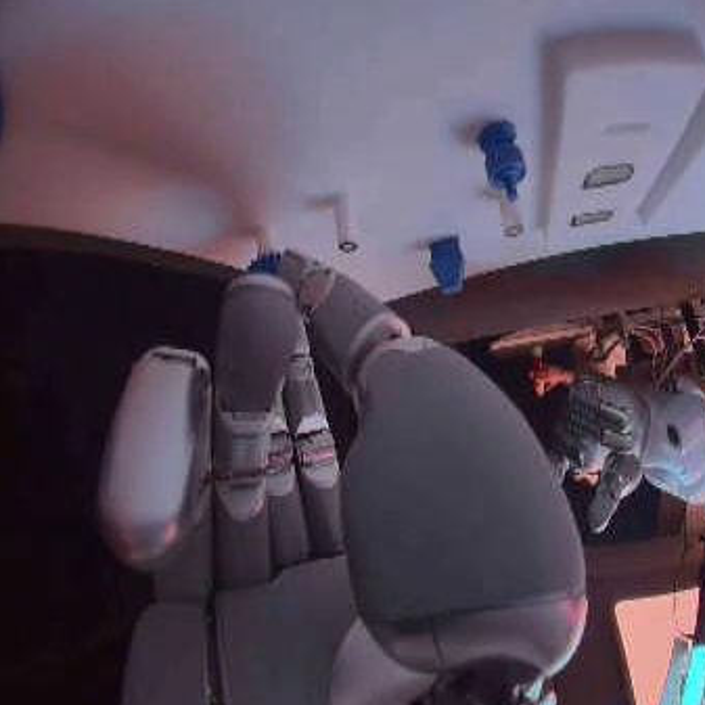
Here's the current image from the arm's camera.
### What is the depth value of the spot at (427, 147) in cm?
~9.0 centimeters

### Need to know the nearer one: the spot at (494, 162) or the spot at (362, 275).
the spot at (494, 162)

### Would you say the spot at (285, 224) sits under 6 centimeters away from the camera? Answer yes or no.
no

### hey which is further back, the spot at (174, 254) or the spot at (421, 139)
the spot at (174, 254)

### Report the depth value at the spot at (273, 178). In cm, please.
~9.6 centimeters

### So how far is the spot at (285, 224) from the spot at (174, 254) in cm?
~5.7 centimeters

